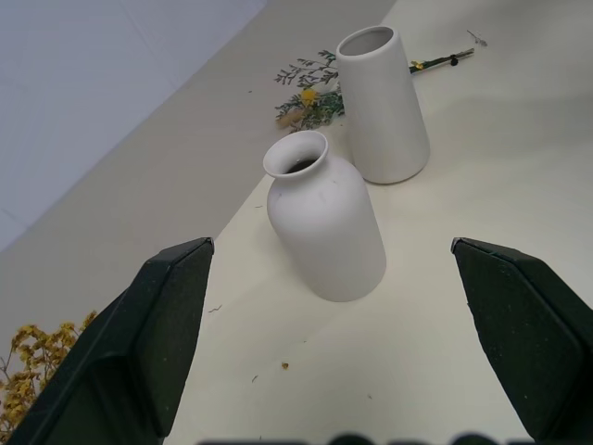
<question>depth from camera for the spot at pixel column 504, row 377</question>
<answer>3.2 inches</answer>
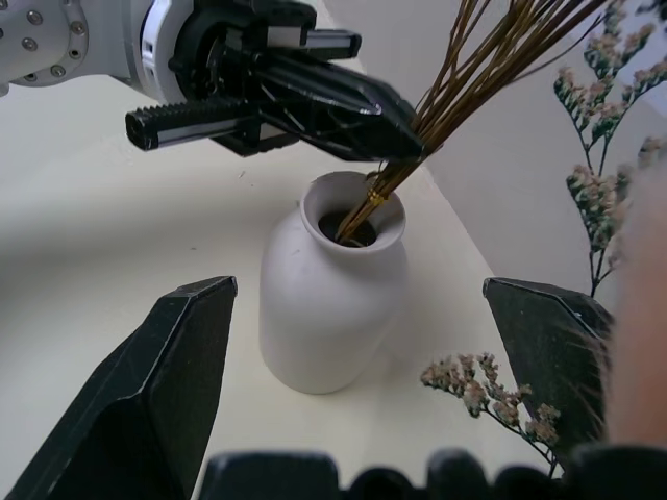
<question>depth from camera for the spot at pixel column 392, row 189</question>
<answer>6.5 inches</answer>
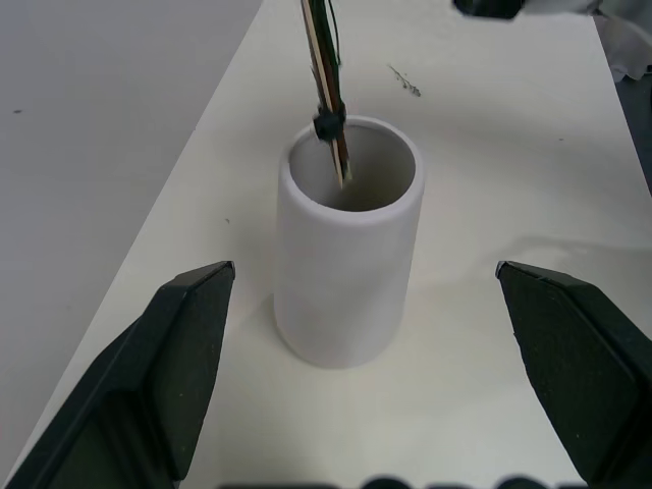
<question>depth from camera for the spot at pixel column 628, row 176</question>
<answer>13.3 inches</answer>
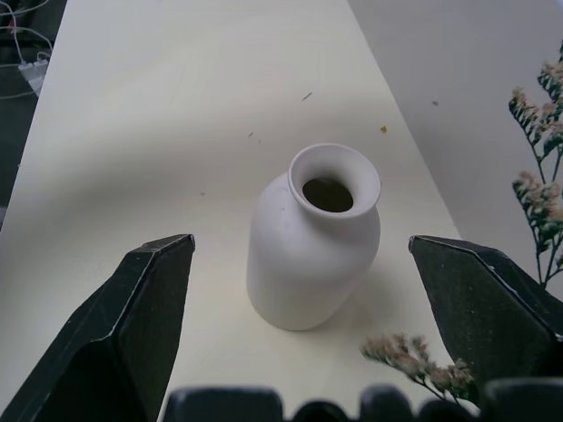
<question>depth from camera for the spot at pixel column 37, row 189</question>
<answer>12.3 inches</answer>
